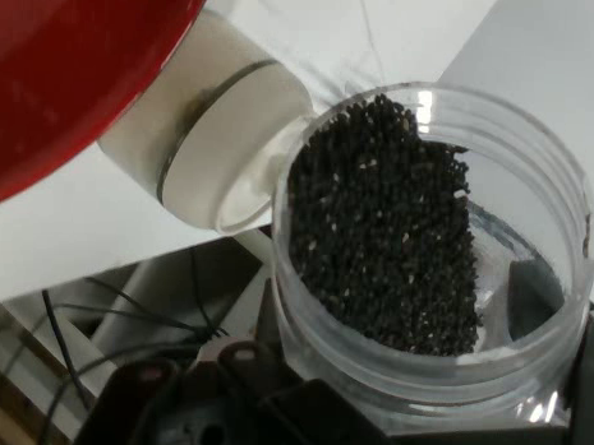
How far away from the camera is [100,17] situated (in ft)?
0.79

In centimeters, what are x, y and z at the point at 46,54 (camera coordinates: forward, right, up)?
(23.9, -7.8, 5.2)

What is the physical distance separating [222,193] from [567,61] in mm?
863

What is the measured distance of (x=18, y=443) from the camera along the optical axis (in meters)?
1.71

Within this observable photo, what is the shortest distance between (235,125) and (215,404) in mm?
183

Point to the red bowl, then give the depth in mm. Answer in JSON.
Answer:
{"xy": [23, 75], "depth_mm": 236}

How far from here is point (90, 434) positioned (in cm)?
11.9

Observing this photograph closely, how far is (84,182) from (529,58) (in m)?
0.85

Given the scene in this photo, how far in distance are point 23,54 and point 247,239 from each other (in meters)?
0.98

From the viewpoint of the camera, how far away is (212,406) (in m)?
0.14

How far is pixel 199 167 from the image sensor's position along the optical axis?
308 mm

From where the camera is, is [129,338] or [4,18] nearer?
[4,18]

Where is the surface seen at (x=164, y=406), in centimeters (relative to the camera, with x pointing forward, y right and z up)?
(13.0, -2.2, -3.1)

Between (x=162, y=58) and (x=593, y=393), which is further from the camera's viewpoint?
(x=162, y=58)

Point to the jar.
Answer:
[533,203]

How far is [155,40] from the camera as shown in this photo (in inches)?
9.47

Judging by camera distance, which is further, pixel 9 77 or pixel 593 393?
pixel 9 77

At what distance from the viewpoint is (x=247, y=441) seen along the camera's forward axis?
0.446 ft

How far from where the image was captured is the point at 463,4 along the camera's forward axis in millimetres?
710
